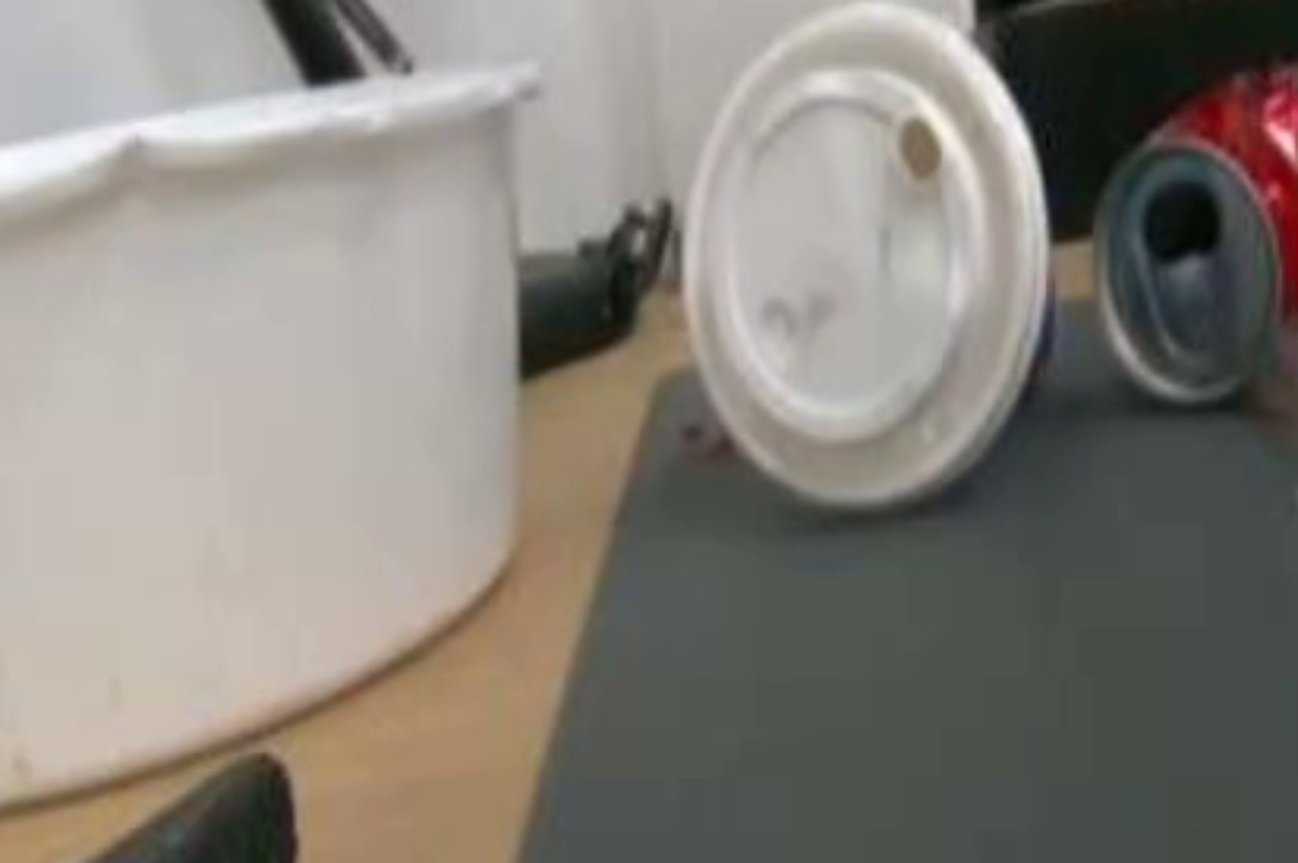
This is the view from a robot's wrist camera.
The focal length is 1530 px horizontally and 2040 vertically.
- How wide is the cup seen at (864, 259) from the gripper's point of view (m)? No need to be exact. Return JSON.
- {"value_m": 0.09}
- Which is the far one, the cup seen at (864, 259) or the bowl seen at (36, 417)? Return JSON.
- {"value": "cup"}
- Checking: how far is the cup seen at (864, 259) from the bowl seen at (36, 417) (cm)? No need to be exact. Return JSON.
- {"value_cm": 18}
